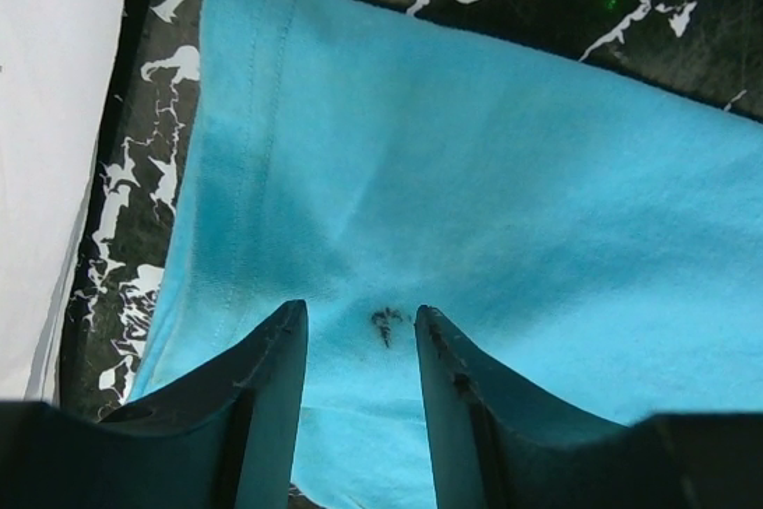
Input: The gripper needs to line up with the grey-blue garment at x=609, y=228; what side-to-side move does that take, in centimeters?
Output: From here, 6.5 centimeters to the right.
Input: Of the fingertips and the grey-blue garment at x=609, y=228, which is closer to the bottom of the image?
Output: The fingertips are nearer the bottom of the image than the grey-blue garment at x=609, y=228.
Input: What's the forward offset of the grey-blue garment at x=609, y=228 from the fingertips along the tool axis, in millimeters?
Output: 14 millimeters from the fingertips.
